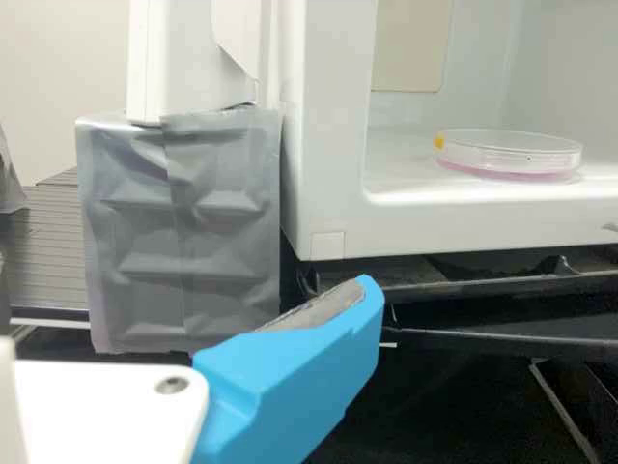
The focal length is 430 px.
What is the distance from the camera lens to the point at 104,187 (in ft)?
0.63

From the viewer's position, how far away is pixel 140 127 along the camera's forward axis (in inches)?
7.23

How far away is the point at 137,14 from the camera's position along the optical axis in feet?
0.56

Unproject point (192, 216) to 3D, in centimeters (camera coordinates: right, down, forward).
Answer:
(-5.2, -0.7, 19.6)

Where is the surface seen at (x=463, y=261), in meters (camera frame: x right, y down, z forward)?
(0.083, 0.016, 0.234)

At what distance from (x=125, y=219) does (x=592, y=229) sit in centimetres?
22.8

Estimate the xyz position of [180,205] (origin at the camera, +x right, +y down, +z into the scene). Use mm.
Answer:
(-57, -12, 193)

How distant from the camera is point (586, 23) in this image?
0.39 meters

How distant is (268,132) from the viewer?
0.612 ft

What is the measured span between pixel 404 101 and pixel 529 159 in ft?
0.83

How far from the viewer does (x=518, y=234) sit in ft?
0.72

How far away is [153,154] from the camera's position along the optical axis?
0.18 m

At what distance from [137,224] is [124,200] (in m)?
0.01

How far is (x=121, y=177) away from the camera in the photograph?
0.624 feet

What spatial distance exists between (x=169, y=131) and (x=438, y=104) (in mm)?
382

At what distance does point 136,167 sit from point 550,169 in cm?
22.5

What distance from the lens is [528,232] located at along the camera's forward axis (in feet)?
0.72
